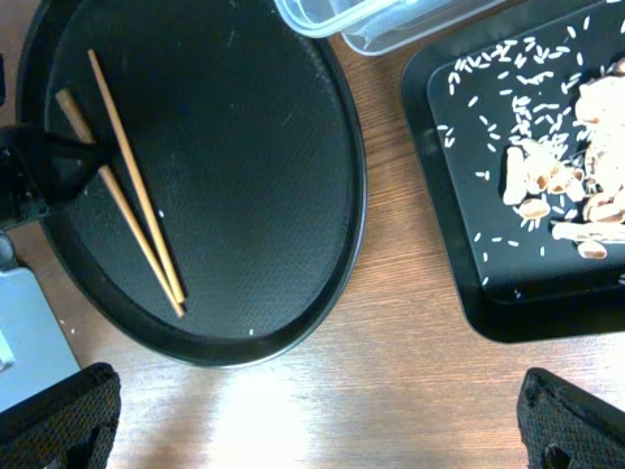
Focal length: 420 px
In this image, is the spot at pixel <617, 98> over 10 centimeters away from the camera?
yep

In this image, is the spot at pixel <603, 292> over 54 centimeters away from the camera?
nope

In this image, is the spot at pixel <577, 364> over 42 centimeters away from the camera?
nope

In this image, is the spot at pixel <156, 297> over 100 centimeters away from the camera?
nope

